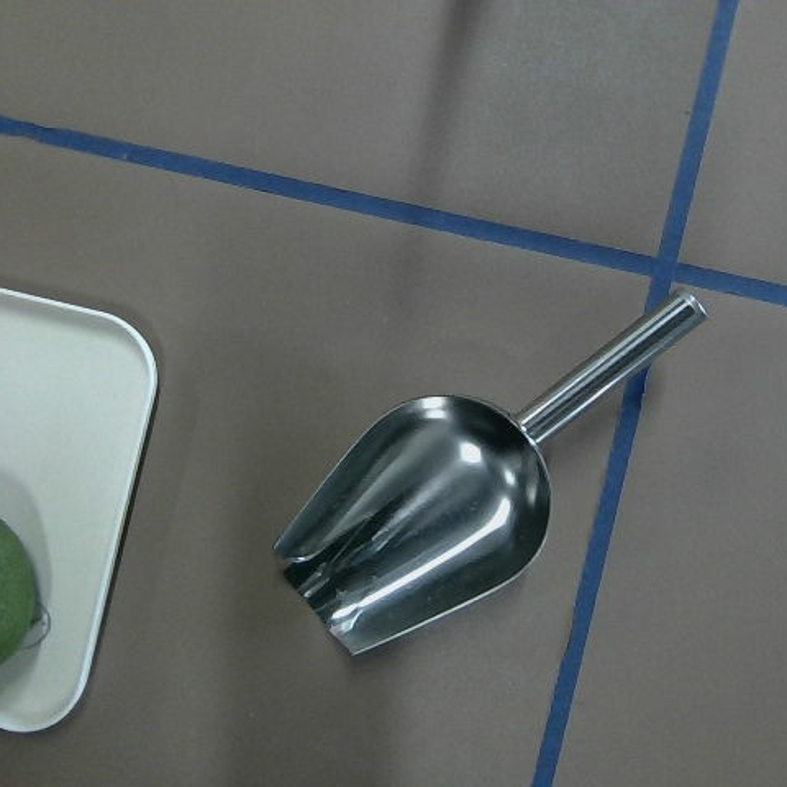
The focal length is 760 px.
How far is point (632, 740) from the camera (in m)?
0.387
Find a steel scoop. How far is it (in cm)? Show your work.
Position in the image: (430, 515)
Opposite edges: (312, 607), (693, 299)
Apparent size = sqrt((693 - 312)^2 + (607 - 299)^2) = 490 px
Physical size: about 23.6 cm
Depth = focal length * physical size / apparent size = 760 * 23.6 / 490 = 36.6 cm
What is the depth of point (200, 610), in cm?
40.0
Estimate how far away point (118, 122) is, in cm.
40.2
